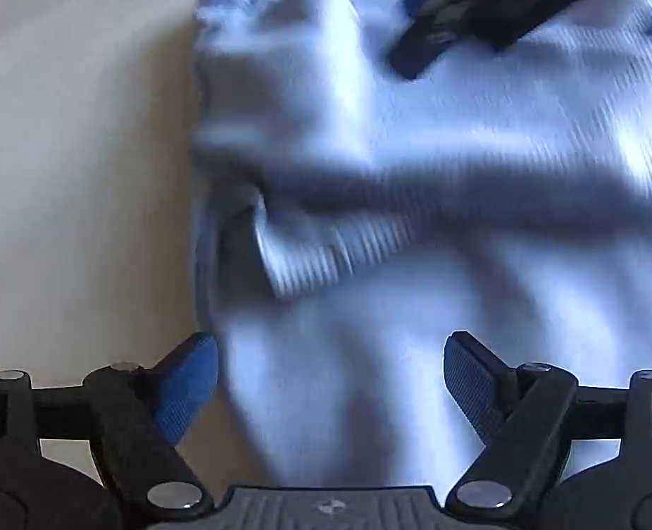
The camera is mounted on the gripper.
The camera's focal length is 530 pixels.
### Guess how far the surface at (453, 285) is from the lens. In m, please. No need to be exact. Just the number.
0.19

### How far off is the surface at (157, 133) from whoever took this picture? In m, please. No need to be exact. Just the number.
0.25

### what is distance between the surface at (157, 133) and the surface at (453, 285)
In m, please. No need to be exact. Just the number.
0.16

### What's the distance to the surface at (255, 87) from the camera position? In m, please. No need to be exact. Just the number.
0.21

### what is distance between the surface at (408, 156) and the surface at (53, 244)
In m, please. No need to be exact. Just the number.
0.17

